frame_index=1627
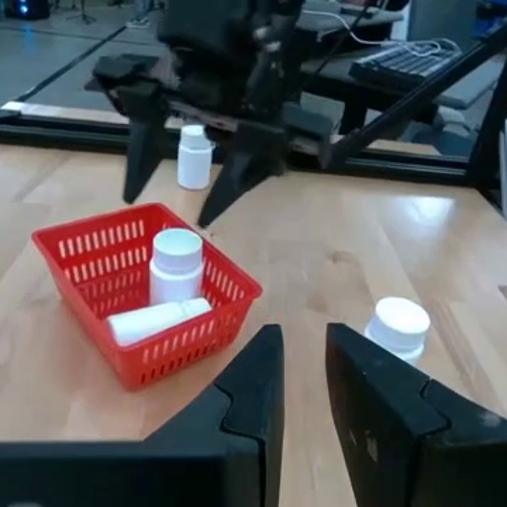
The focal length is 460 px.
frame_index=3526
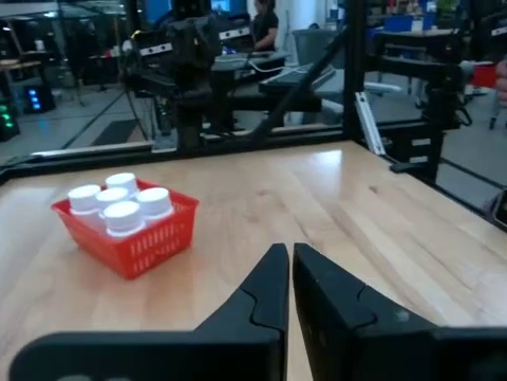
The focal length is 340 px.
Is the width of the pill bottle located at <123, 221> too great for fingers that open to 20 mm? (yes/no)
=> Yes
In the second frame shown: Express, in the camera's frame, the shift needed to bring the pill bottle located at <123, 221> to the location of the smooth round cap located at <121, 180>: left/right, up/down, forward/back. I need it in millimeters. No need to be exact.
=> Left by 32 mm / up by 46 mm / forward by 76 mm
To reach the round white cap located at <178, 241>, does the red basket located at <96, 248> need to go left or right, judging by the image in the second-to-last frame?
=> Right
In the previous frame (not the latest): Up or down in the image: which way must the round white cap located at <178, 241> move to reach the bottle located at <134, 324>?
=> Down
